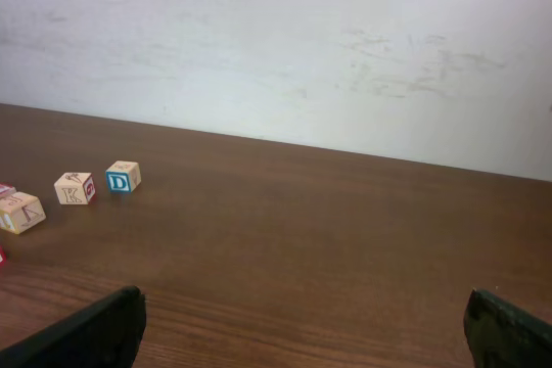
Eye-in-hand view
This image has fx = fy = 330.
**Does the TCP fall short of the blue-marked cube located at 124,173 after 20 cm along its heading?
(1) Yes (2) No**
(1)

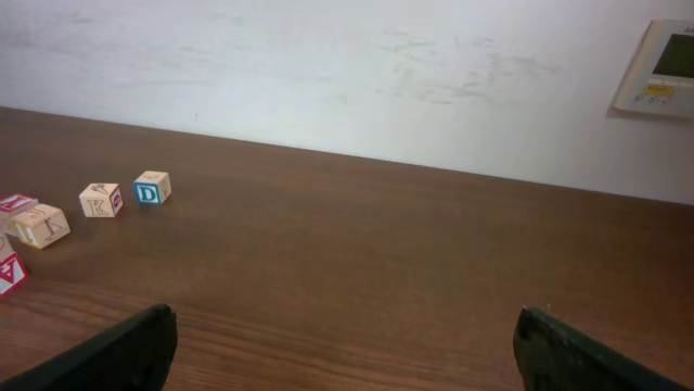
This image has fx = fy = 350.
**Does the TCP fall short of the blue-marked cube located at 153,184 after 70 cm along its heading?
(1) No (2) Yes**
(1)

